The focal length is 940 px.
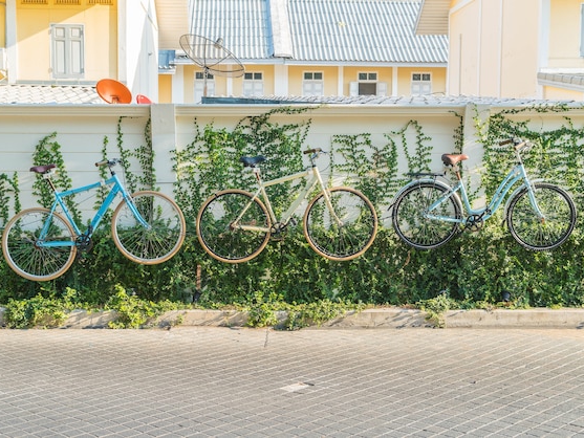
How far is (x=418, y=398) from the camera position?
7.06 metres

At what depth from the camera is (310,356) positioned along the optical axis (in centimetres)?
857

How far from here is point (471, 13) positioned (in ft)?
101

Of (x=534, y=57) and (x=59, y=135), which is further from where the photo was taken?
(x=534, y=57)

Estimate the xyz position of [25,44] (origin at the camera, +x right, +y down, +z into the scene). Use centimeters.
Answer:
(-680, -446, 2392)

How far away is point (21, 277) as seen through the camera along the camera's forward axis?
10.4 m

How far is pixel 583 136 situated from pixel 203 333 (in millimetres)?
4721

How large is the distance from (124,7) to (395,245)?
15.7m

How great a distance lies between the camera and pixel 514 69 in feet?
87.0

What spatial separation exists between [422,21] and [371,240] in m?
25.6

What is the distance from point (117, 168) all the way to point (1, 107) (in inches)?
56.1

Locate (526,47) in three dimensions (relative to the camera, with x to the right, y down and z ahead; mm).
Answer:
(6408, -4678, 25687)

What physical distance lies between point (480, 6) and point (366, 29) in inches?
665

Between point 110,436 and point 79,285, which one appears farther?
point 79,285

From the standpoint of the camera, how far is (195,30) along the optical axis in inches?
1748

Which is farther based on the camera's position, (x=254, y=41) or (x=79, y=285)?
(x=254, y=41)

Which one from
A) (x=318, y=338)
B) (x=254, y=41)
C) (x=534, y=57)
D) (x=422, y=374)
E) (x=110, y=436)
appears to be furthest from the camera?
(x=254, y=41)

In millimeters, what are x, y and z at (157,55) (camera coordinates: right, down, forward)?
(-5181, -6334, 36202)

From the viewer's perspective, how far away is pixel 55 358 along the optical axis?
8425 mm

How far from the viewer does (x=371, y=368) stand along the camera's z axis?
809 centimetres

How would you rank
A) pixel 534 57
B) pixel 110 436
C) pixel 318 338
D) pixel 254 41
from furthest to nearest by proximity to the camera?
pixel 254 41 → pixel 534 57 → pixel 318 338 → pixel 110 436

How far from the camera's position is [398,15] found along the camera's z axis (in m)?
47.9

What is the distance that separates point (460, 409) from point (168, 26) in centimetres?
2897
